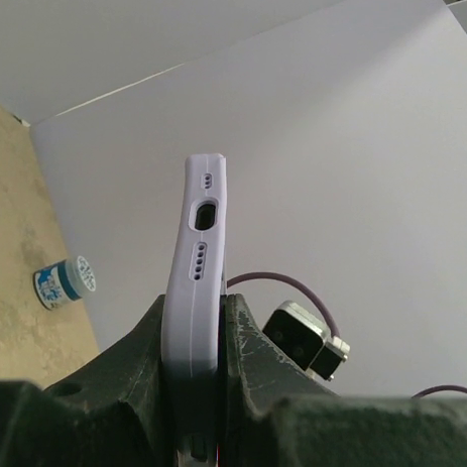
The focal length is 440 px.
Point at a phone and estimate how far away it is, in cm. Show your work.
Location: (194, 287)
Opposite edges: (163, 307), (219, 310)
Span in the image = √((219 − 163)² + (310 − 307)²) = 56 px
True span ≈ 1.2 cm
Depth = focal length × true span / span in the image = 440 × 1.2 / 56 = 9.4 cm
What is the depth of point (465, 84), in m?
0.851
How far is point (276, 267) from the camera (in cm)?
81.3
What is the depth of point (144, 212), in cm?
85.0
